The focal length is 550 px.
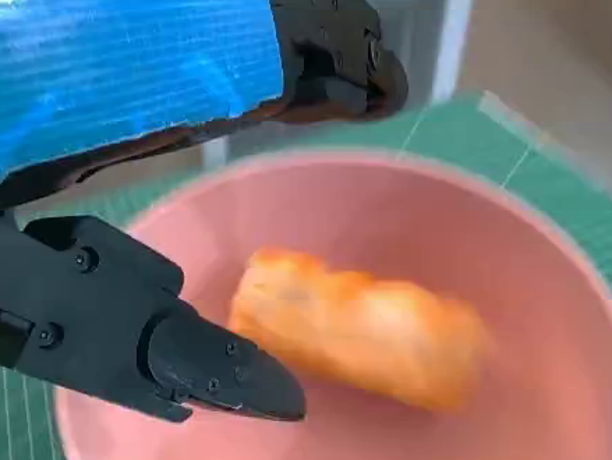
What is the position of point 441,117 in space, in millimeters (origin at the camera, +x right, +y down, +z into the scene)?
(111, -92, 458)

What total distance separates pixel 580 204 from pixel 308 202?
227 millimetres

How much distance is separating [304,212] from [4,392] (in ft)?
0.602

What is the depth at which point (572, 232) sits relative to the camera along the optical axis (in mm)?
362

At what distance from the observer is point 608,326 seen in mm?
181

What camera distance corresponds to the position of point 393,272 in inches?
9.91

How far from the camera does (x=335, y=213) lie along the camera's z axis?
0.258m

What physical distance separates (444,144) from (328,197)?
8.21 inches

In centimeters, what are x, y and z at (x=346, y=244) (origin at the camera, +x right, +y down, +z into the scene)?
(1.9, 0.7, 26.1)

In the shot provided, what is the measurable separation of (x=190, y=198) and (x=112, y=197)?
0.187 meters

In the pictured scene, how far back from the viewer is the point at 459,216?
0.235 metres

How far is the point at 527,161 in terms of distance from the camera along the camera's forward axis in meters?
0.418

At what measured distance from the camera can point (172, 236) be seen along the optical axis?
23.0 centimetres

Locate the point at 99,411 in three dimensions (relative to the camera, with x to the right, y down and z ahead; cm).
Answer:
(-6.8, 6.0, 17.6)

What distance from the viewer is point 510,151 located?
16.75 inches

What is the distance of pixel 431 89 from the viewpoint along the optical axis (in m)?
1.217

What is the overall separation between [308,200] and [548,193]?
21.8 cm

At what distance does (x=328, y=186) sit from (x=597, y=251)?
201 millimetres
